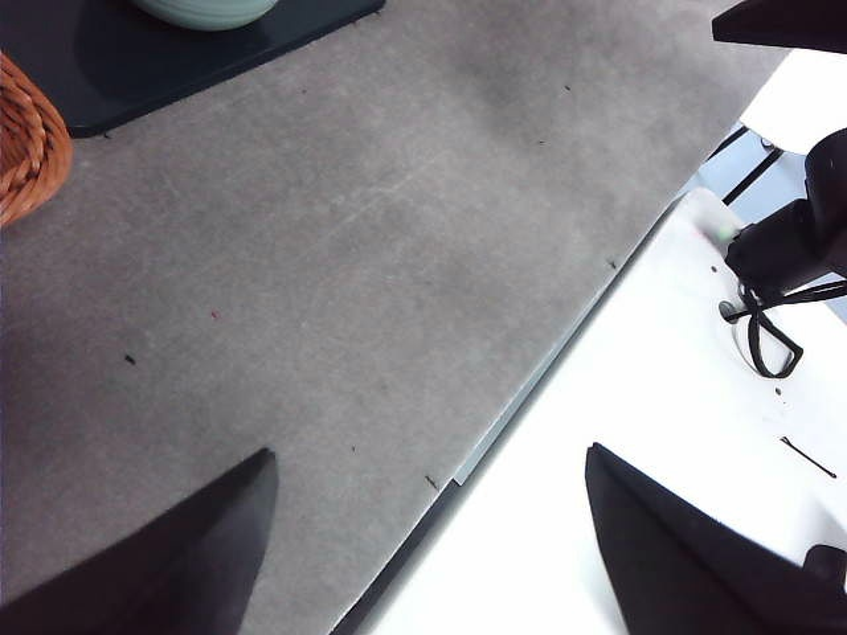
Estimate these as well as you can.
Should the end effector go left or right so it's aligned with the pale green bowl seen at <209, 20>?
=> Left.
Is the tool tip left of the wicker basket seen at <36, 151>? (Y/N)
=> N.
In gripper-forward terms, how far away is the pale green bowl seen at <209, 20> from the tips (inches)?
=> 10.2 in.
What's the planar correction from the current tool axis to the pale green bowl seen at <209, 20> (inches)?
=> 4.8 in left, then 4.2 in up.
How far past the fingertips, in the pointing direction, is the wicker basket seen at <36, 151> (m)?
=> 0.132 m.
